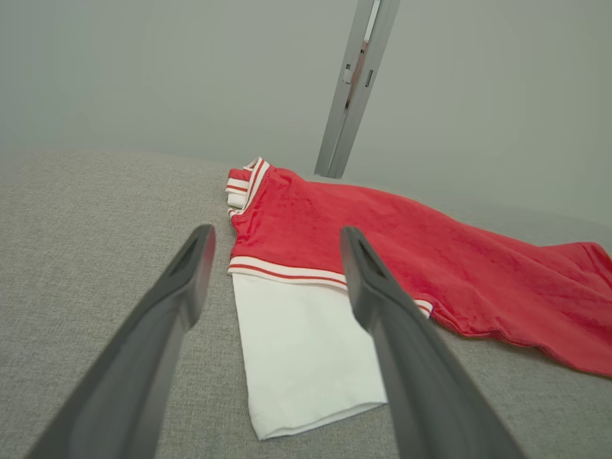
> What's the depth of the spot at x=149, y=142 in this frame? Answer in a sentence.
Judging by eye, the spot at x=149, y=142 is 69.5 cm from the camera.
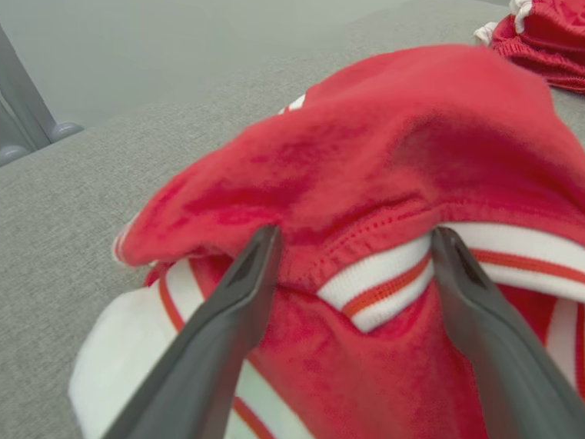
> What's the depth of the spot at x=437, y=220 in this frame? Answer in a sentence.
Judging by eye, the spot at x=437, y=220 is 9.6 cm from the camera.
